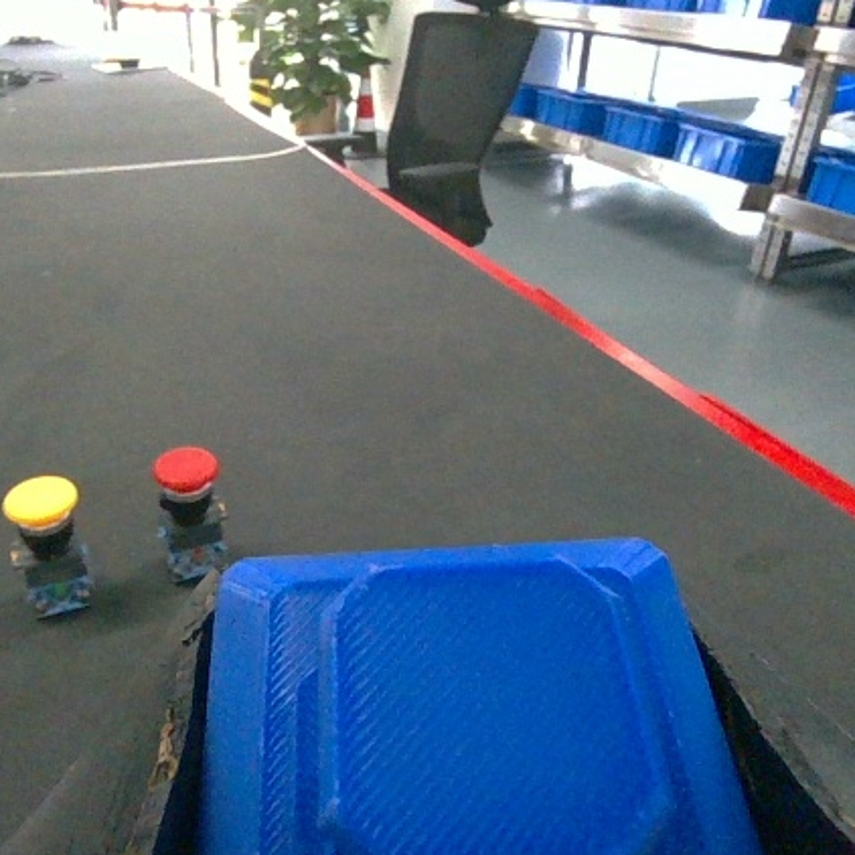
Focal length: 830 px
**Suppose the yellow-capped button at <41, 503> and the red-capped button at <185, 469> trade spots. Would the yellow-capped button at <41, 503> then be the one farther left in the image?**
No

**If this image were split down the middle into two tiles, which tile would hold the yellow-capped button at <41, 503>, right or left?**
Left

